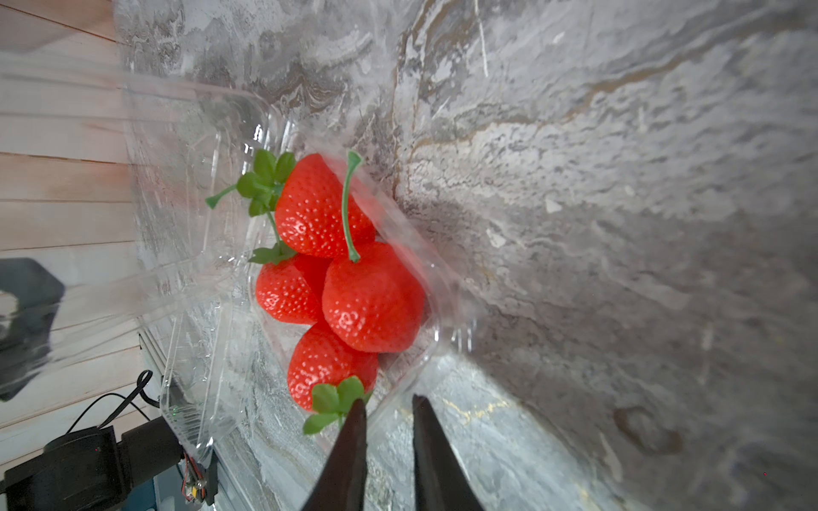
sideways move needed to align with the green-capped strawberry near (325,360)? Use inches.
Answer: Maybe 1.1 inches to the left.
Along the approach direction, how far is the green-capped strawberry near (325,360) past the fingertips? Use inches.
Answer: The green-capped strawberry near (325,360): 0.8 inches.
